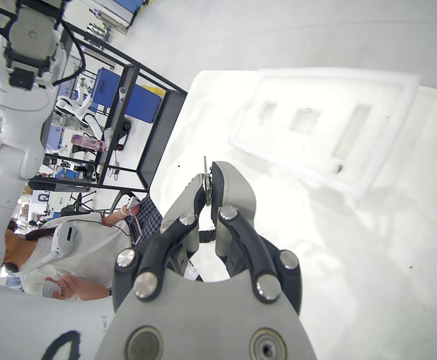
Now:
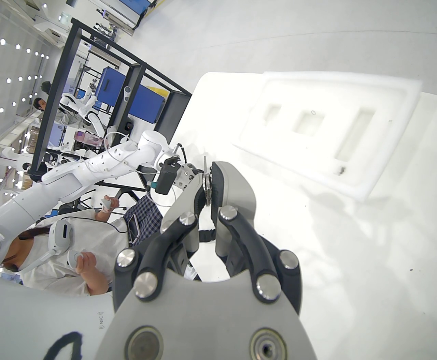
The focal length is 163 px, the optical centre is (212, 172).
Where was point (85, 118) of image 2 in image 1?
[82, 120]
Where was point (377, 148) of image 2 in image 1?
[374, 145]
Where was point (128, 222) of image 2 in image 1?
[129, 224]
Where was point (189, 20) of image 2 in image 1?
[183, 17]
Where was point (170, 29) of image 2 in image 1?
[164, 26]
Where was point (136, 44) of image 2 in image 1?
[130, 43]
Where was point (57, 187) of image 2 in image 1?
moved
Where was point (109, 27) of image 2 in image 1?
[102, 26]
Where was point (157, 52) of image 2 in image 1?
[152, 50]
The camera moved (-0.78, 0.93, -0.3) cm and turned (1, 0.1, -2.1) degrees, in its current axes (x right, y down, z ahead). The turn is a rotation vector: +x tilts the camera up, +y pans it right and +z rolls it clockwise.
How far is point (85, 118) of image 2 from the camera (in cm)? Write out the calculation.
Same point in image 1: (82, 120)
Lens distortion: small
Without the rotation = (82, 120) rotated by (-1, -0.1, 2.1) degrees = (84, 118)
Shift in x = 84 - 85 = -1 px, too small to triangulate
Depth ~ 251.6 cm
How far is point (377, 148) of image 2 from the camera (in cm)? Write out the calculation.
Same point in image 1: (374, 145)
Lens distortion: too large to triangulate
Depth ~ 23.5 cm
